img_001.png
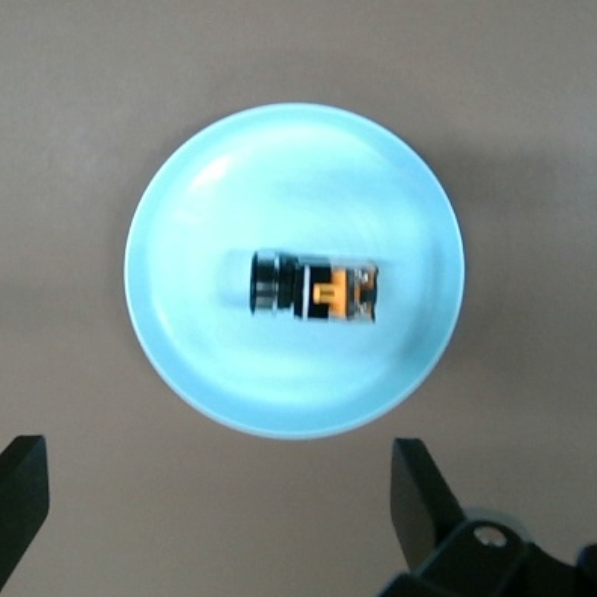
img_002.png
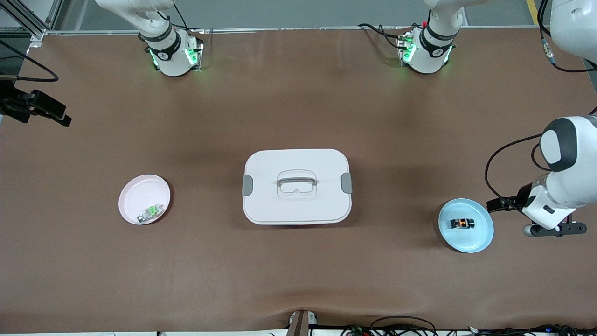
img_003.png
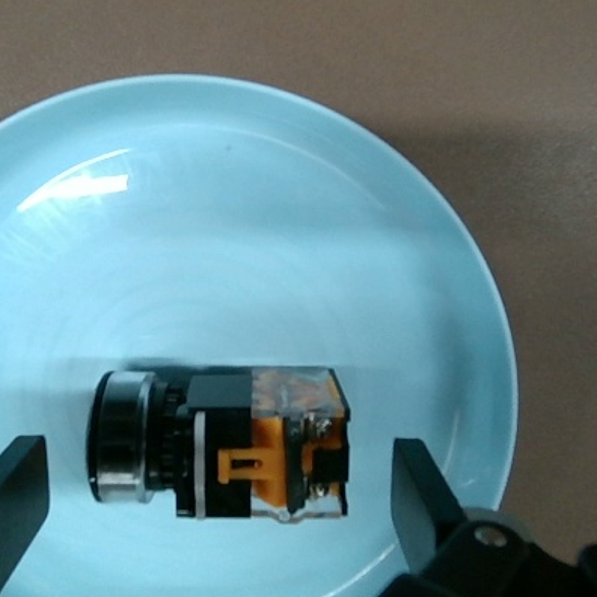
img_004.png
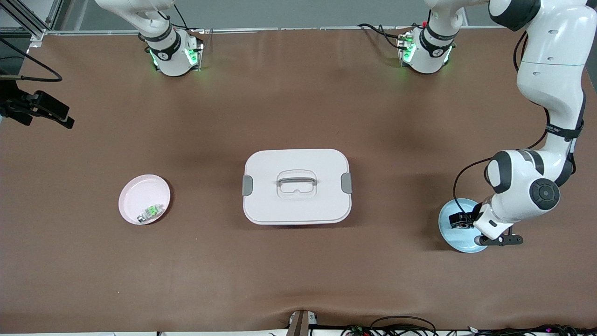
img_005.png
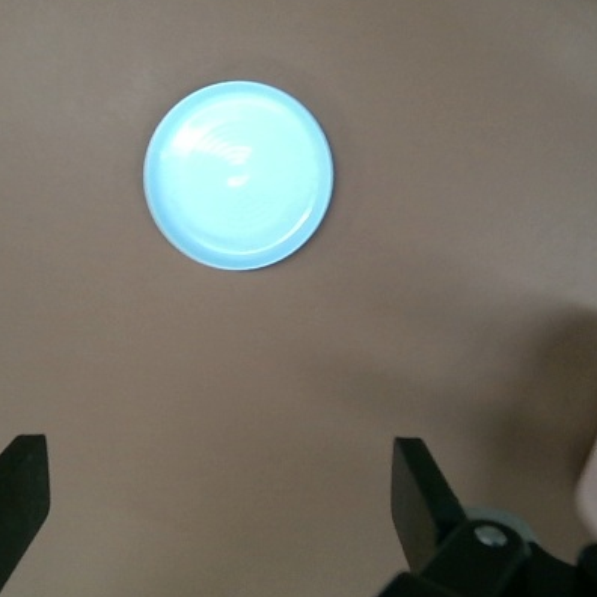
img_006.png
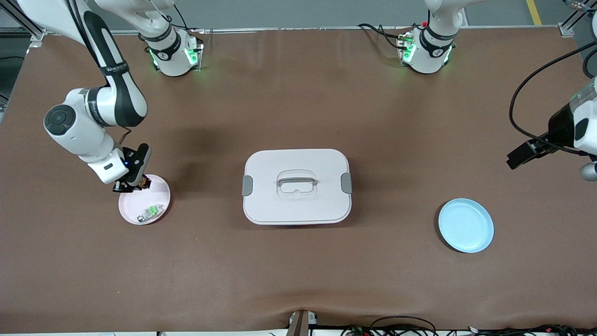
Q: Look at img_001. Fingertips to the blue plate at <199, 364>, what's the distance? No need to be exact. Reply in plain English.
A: Around 18 centimeters to the blue plate at <199, 364>.
